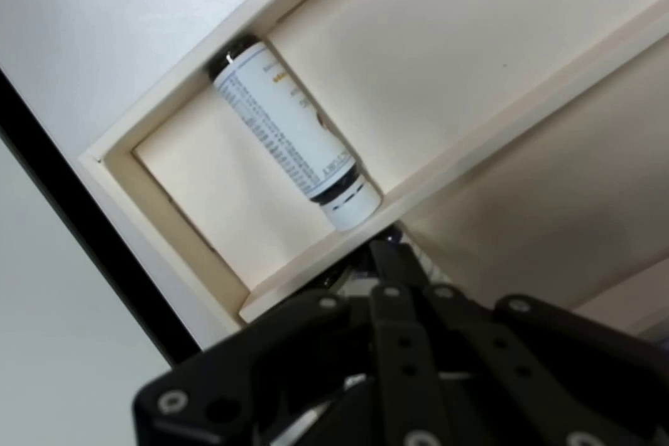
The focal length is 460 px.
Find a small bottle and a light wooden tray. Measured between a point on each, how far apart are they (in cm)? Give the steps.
Small bottle: at (252, 80), depth ≈ 16.4 cm
Light wooden tray: at (434, 71), depth ≈ 18.1 cm
Difference in the image plane ≈ 7.0 cm
Depth difference = 18.1 − 16.4 = 1.7 cm
Total distance = √(difference in the image plane² + depth difference²) = √(7.0² + 1.7²) = 7.2 cm
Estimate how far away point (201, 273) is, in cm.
18.8
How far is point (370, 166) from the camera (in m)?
0.192
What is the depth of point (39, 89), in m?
0.200
